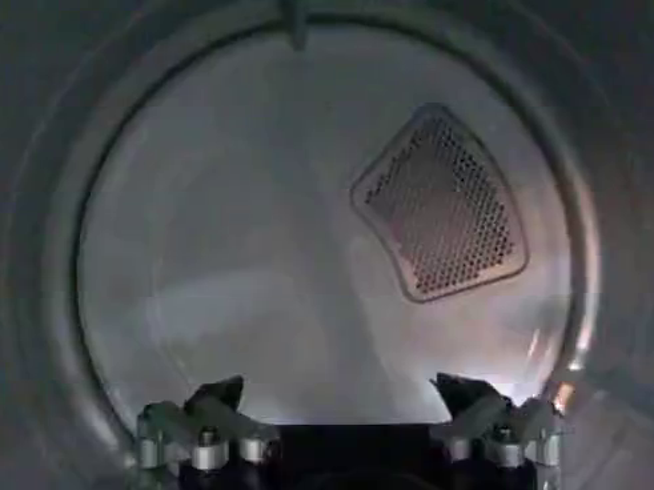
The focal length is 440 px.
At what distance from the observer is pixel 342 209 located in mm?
506

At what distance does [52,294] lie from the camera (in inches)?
17.97

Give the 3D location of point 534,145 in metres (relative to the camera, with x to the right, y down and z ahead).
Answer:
(0.233, -0.111, 0.500)

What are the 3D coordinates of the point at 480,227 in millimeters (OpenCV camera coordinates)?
(176, -20, 510)

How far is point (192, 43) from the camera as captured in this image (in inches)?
17.66

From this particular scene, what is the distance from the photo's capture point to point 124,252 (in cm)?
48.1

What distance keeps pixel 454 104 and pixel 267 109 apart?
21.0cm

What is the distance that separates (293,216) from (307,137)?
90 millimetres

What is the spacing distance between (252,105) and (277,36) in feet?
0.251

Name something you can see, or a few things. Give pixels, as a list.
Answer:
- perforated mesh vent [441,204]

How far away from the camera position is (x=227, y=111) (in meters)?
0.481

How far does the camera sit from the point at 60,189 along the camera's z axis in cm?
44.7

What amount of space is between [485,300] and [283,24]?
38.1 centimetres

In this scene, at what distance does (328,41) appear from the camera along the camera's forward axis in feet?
1.584

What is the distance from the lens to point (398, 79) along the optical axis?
0.494 metres
